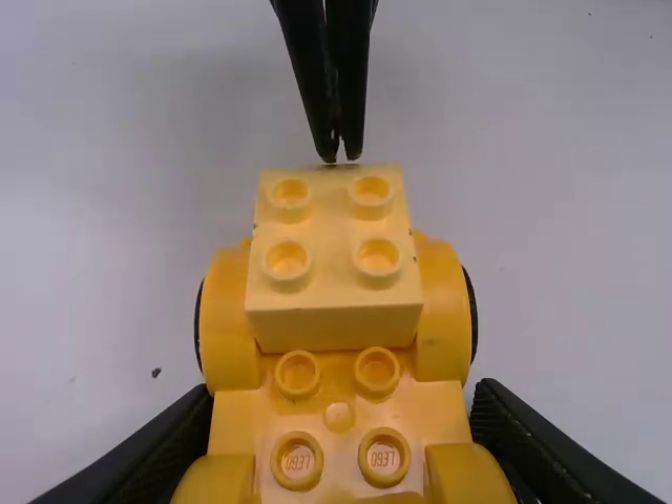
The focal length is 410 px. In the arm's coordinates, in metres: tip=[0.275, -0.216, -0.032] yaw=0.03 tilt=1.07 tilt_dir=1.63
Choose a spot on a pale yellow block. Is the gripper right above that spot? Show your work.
Pale yellow block: pixel (334, 247)
Where the gripper would land: (347, 404)
Offset right in the image: about 0.000 m
Offset up in the image: about 0.022 m
Image right, in the arm's axes = (cos(yaw), sin(yaw)) = (cos(0.03), sin(0.03)) = (1.000, 0.030)
Image up, in the arm's axes = (-sin(yaw), cos(yaw)) = (-0.030, 1.000)
Move = offset right * image right + offset up * image up = 0.000 * (1.000, 0.030) + 0.022 * (-0.030, 1.000) = (-0.001, 0.022) m
Target = tip + move = (0.275, -0.216) + (-0.001, 0.022) = (0.274, -0.194) m
Distance to move = sqrt((-0.001)^2 + 0.022^2) = 0.022 m
Lined up (within 0.02 m)? 0.022 >= 0.02, so no
